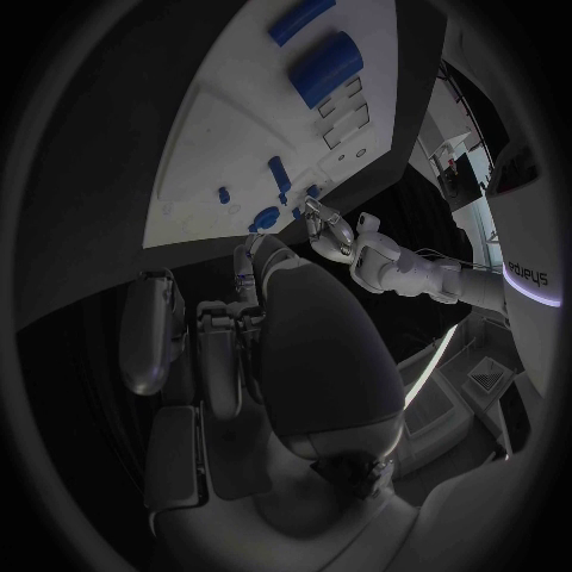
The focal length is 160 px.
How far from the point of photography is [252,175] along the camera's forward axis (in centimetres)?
18.8

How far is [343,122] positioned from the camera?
0.149 metres

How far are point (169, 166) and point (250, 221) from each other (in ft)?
0.764

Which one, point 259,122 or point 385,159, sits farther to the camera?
point 385,159

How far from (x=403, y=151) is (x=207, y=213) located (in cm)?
50.8

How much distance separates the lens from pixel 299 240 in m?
0.770

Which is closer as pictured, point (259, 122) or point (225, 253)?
point (259, 122)

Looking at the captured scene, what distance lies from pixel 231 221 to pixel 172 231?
11.5cm

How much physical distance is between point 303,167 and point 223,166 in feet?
0.486

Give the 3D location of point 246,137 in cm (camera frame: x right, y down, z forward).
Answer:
(-3.5, -11.7, 13.0)

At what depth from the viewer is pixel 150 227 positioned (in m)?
0.175

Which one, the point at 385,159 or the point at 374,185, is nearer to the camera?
the point at 385,159

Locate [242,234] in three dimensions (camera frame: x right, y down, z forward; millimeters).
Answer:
(-97, -101, 379)

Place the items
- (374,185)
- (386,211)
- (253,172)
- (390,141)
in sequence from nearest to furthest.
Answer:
(253,172) < (390,141) < (374,185) < (386,211)

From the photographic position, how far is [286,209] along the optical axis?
14.72 inches

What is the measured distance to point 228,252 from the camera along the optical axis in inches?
17.33

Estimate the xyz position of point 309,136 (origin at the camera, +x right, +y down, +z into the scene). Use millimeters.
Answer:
(37, -161, 178)

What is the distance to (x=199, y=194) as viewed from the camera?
0.167 meters

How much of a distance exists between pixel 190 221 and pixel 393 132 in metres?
0.414

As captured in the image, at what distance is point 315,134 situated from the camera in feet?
0.582

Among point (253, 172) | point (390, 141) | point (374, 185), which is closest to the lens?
point (253, 172)

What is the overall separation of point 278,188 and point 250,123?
0.520 ft

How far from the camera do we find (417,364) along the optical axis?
188.0 cm
